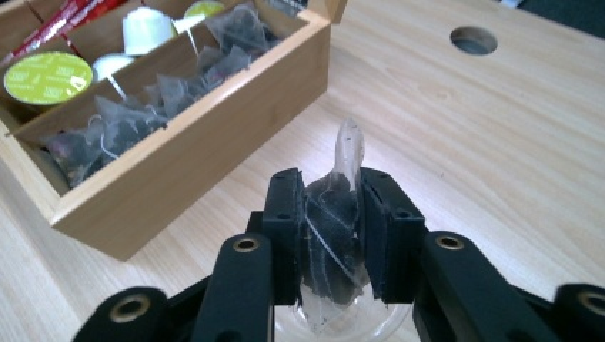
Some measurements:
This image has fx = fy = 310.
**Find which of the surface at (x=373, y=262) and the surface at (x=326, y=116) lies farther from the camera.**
The surface at (x=326, y=116).

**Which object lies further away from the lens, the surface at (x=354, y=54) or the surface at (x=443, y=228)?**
The surface at (x=354, y=54).

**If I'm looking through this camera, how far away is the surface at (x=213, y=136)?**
8.6 in.

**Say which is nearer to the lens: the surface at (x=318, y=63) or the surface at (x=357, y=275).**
The surface at (x=357, y=275).

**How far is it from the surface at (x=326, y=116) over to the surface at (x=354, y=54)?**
3.6 in.

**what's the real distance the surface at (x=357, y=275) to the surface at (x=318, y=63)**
8.5 in.

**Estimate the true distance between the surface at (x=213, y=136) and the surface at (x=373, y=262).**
6.5 in.

